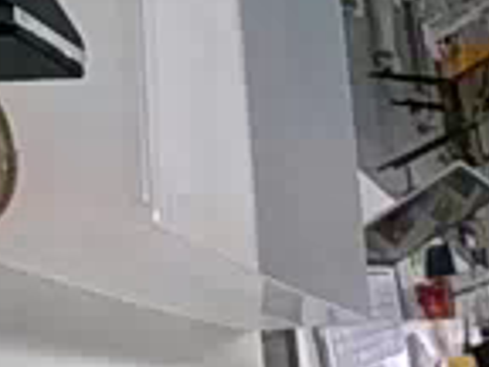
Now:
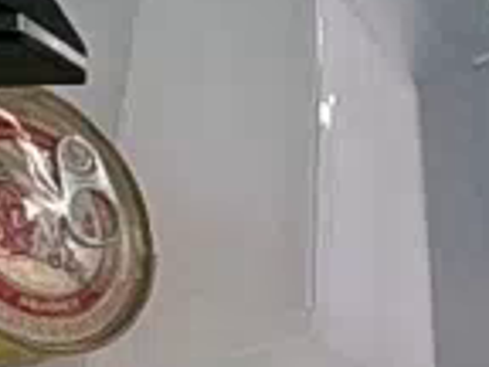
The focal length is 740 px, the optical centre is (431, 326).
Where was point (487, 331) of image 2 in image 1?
[301, 184]
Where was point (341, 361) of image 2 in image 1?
[171, 236]
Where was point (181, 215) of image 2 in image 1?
[33, 117]
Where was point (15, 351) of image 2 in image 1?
out of view
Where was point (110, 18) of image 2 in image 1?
out of view
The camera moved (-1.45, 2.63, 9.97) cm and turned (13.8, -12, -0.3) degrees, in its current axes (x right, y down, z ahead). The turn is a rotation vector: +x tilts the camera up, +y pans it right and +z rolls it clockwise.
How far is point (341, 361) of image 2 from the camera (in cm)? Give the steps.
Match in image 1: (171, 236)
Lens distortion: small
Without the rotation = (171, 236) rotated by (-13.8, 12, 0.3) degrees = (336, 415)
Disparity in y = 415 - 361 = 54 px
Pixels from centre = 415 - 326 = 89 px
Depth = (focal length * move down - pixels from centre * move ahead) / disparity = (740 * 2.63 - 89 * 9.97) / 54 = (1946.2 - 887.33) / 54 = 1058.87 / 54 = 19.6 cm
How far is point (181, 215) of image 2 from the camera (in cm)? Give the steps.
Match in image 1: (33, 117)
Lens distortion: small
Without the rotation = (33, 117) rotated by (-13.8, 12, 0.3) degrees = (226, 309)
Disparity in y = 309 - 215 = 94 px
Pixels from centre = 309 - 326 = -17 px
Depth = (focal length * move down - pixels from centre * move ahead) / disparity = (740 * 2.63 - (-17) * 9.97) / 94 = (1946.2 - (-169.49)) / 94 = 2115.69 / 94 = 22.5 cm
